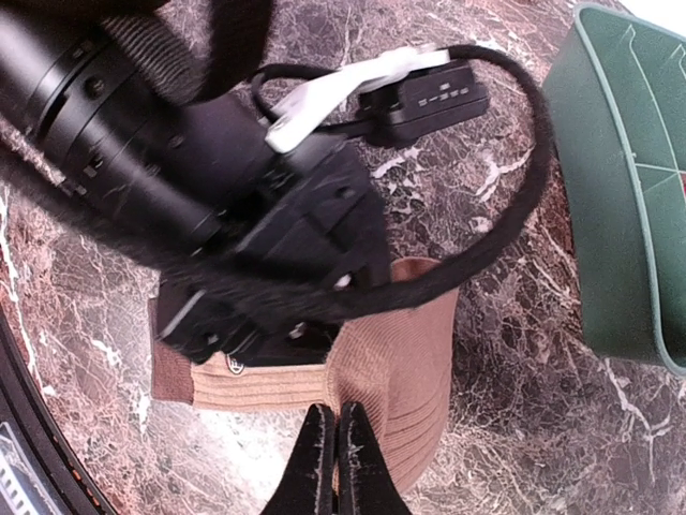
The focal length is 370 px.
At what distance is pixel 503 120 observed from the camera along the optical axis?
239 millimetres

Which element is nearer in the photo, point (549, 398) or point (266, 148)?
point (266, 148)

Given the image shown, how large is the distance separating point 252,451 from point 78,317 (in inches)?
6.28

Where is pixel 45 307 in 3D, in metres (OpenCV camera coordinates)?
(-0.228, 0.040, 0.228)

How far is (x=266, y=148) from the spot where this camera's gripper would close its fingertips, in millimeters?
86

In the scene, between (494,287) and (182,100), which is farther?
(494,287)

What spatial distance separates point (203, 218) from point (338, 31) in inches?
9.70

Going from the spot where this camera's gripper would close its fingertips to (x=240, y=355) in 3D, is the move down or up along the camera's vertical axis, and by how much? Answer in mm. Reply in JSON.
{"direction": "up", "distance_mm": 23}

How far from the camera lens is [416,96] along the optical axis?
0.120m

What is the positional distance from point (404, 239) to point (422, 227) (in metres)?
0.014

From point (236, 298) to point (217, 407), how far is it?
0.159 m

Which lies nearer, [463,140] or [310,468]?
[310,468]

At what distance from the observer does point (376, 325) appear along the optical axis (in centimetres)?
10.7

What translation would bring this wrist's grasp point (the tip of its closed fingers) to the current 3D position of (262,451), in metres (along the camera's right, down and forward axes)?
(-0.044, 0.067, 0.108)

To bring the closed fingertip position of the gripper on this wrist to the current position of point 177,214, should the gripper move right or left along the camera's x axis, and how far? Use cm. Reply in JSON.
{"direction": "left", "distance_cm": 4.2}

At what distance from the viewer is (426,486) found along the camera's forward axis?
191 millimetres

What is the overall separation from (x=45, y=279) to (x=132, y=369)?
4.46 inches

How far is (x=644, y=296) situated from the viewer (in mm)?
133

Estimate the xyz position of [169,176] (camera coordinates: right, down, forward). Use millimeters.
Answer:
(-42, -21, 87)

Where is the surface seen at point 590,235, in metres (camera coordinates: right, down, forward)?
(0.159, -0.013, 0.190)

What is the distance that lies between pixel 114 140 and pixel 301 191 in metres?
0.050

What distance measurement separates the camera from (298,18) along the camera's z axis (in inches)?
10.64

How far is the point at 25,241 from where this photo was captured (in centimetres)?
24.2

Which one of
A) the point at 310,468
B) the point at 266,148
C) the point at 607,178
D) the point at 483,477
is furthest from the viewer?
the point at 483,477

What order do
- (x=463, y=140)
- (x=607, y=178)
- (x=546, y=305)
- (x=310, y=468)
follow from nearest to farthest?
(x=310, y=468) < (x=607, y=178) < (x=546, y=305) < (x=463, y=140)

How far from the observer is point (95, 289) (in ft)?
0.751

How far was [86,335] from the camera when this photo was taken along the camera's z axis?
22.2 centimetres
